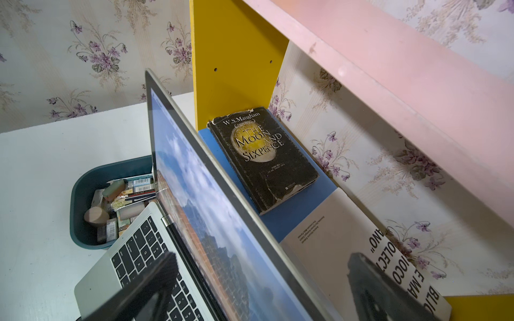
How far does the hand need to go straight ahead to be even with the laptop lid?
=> 0.7 inches
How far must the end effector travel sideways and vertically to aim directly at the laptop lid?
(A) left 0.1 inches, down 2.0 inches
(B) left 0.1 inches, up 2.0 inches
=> A
